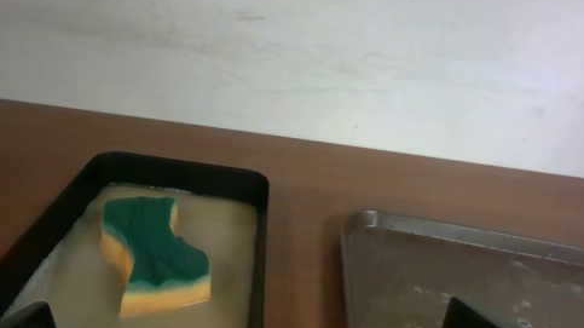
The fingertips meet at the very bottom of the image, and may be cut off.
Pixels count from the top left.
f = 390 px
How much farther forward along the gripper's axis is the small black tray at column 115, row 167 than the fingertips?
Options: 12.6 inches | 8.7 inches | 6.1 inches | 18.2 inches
12.6 inches

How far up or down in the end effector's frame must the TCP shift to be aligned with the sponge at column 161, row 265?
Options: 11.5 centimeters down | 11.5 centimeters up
11.5 centimeters down

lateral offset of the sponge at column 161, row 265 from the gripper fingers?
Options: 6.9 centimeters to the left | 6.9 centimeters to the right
6.9 centimeters to the left

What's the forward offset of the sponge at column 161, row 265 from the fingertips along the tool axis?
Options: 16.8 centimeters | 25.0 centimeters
16.8 centimeters

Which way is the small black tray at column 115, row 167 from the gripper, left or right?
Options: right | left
left

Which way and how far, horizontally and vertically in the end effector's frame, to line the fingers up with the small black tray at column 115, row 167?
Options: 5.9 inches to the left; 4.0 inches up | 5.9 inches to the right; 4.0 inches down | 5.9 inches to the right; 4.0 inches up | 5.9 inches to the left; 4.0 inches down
5.9 inches to the left; 4.0 inches down

